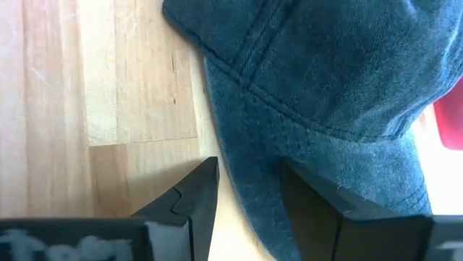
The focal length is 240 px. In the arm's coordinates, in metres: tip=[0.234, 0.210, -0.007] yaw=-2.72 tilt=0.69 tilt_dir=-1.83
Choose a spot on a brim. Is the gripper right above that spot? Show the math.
Brim: pixel (246, 145)
Going straight down, the gripper lands at: (247, 171)
Error right in the picture ≈ -0.001 m
Error up in the picture ≈ 0.012 m
Picture right, in the arm's axes = (cos(yaw), sin(yaw)) = (cos(-2.72), sin(-2.72)) = (-0.912, -0.409)
Picture up, in the arm's axes = (-sin(yaw), cos(yaw)) = (0.409, -0.912)
Move = error right × picture right + error up × picture up = -0.001 × (-0.912, -0.409) + 0.012 × (0.409, -0.912) = (0.006, -0.011) m
New position = tip + move = (0.234, 0.210) + (0.006, -0.011) = (0.240, 0.199) m
Distance to move = √(0.006² + (-0.011)²) = 0.013 m
Lined up (within 0.02 m)? 0.013 < 0.02, so yes
